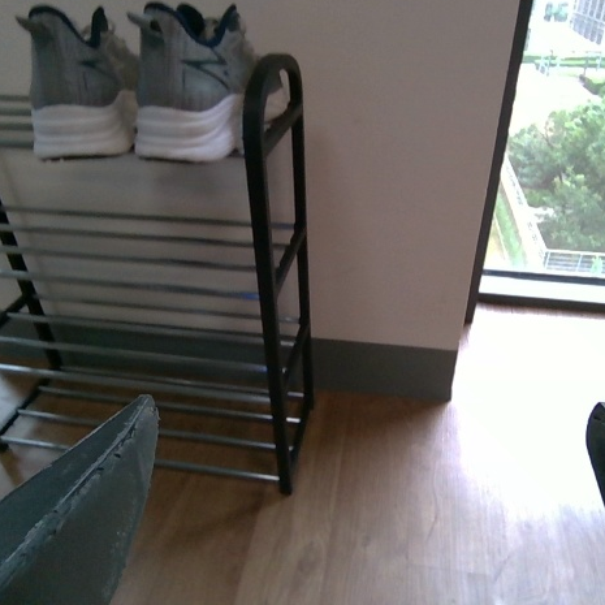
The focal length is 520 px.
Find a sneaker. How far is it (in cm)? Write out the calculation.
Position in the image: (83, 103)
Edge pixels: (75, 27), (91, 155)
Span in pixels = √((91 − 75)² + (155 − 27)²) = 129 px
Actual span ≈ 11.2 cm
Depth = focal length × actual span / span in pixels = 520 × 11.2 / 129 = 45.1 cm
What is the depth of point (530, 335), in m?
1.072
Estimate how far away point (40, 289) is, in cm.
84.9
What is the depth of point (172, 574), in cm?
66.3
